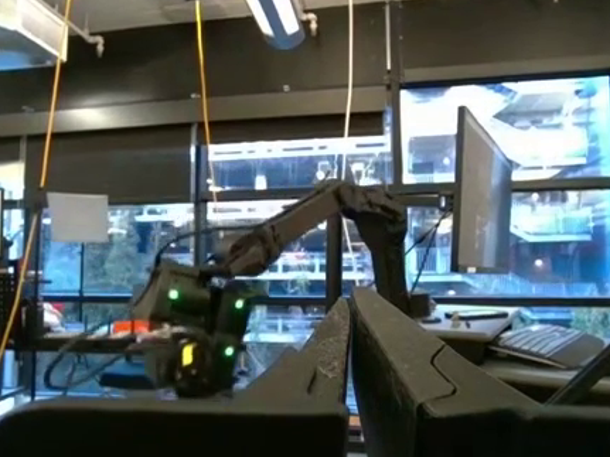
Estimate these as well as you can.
From this vantage point, how far off is the spot at pixel (108, 53)?
1. 1.59 metres 2. 3.48 metres 3. 7.62 metres 4. 0.73 metres
2
From this vantage point, how far off is the spot at pixel (159, 108)?
1. 1.70 metres 2. 0.84 metres 3. 3.41 metres 4. 0.42 metres
3
From this vantage point, how far off is the spot at pixel (167, 125)?
1. 1.85 metres 2. 3.43 metres
2
